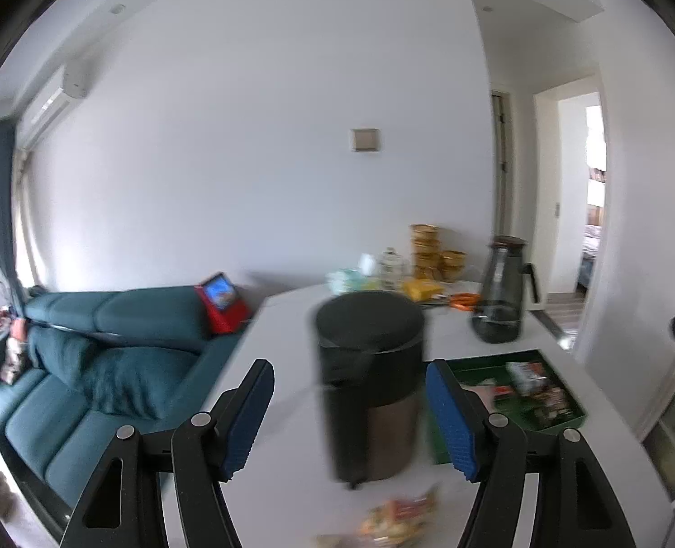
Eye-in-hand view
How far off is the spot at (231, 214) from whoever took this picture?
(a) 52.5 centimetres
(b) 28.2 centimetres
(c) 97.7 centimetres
(c)
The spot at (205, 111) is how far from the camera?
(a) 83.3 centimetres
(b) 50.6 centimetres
(a)
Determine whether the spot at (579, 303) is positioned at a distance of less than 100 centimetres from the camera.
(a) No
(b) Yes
(a)
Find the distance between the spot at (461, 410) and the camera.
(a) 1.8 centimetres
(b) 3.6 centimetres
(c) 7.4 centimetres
(c)
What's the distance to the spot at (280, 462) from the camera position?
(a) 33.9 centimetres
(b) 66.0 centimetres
(a)
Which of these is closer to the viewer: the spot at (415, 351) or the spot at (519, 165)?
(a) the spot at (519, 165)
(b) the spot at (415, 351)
(b)
